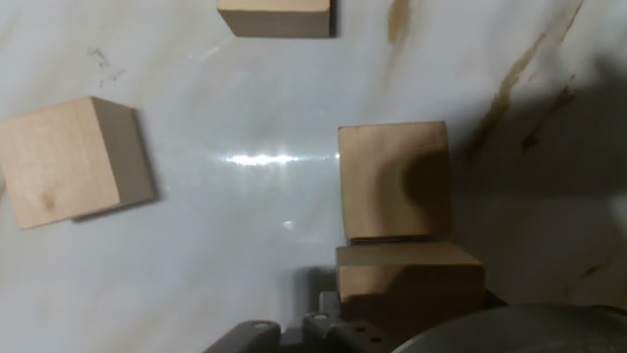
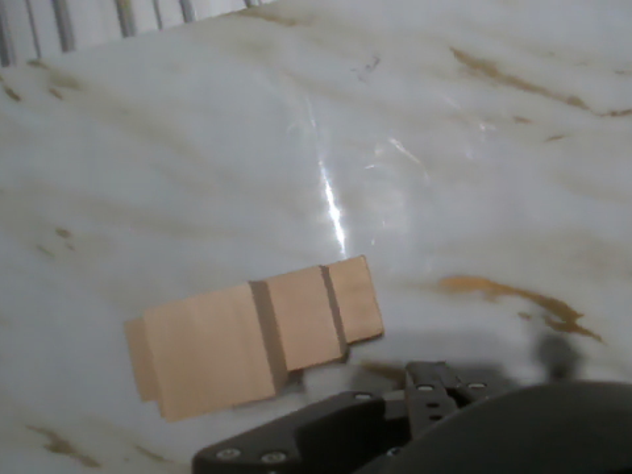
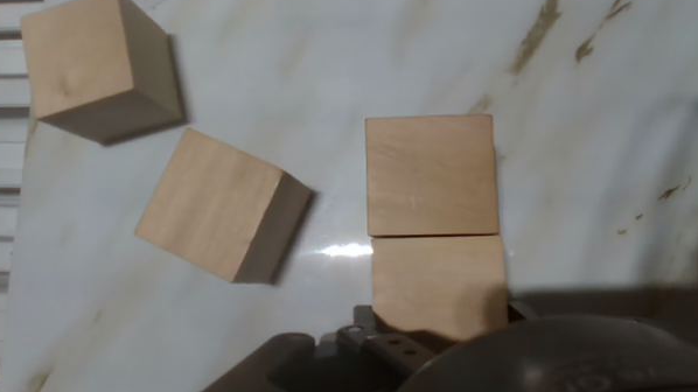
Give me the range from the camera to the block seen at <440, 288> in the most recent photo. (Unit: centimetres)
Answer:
19.8
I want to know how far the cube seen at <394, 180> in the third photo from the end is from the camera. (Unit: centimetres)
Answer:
23.4
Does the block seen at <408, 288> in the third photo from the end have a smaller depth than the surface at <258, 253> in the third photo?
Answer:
yes
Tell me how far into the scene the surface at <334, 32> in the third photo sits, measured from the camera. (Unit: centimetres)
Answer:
27.2
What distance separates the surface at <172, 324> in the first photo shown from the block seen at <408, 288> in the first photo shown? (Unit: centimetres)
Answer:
16.1
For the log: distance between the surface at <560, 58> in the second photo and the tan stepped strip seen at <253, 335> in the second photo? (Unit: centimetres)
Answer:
28.5
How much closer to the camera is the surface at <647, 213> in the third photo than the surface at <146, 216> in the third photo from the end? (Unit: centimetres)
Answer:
4.6
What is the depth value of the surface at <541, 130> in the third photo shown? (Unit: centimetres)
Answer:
25.1
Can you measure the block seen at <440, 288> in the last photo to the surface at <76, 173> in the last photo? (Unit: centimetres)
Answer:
20.2
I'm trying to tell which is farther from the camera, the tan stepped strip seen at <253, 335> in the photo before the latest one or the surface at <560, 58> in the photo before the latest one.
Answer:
surface at <560, 58> in the photo before the latest one
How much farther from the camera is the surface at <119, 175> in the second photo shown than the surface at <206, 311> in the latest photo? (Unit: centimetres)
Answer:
15.4
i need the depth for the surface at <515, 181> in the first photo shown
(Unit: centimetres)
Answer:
28.1
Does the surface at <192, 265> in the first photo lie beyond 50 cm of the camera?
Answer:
no
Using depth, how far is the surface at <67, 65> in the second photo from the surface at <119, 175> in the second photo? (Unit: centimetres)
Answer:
8.7
